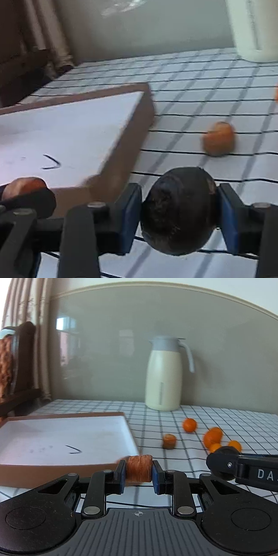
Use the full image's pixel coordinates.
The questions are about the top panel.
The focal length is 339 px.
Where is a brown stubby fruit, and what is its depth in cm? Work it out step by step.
Pixel: (220, 139)
Edges: (218, 121), (218, 157)
Span in pixels = 157 - 121 = 36 px
True span: about 3.5 cm
Depth = focal length * true span / span in pixels = 339 * 3.5 / 36 = 33.0 cm
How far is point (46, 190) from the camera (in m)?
0.187
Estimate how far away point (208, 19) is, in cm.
67.9
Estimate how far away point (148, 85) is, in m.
0.422
